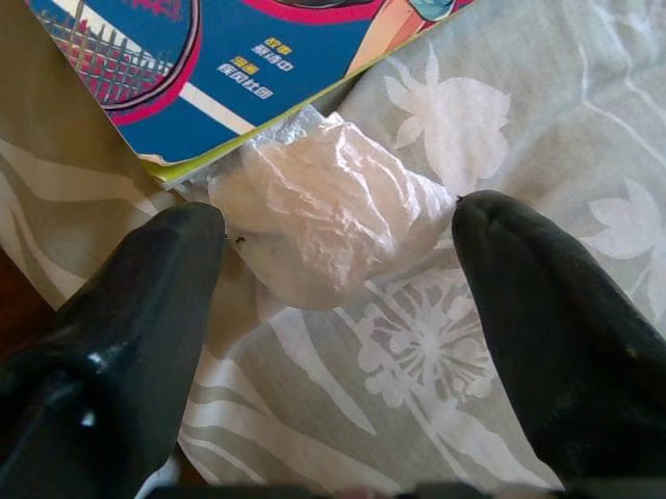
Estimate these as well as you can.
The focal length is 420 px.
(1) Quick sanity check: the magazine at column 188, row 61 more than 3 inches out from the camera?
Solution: Yes.
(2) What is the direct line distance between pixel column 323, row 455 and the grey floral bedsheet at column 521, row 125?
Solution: 5.2 inches.
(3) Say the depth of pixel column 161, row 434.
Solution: 2.7 inches.
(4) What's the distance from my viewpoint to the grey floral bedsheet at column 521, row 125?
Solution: 5.8 inches.
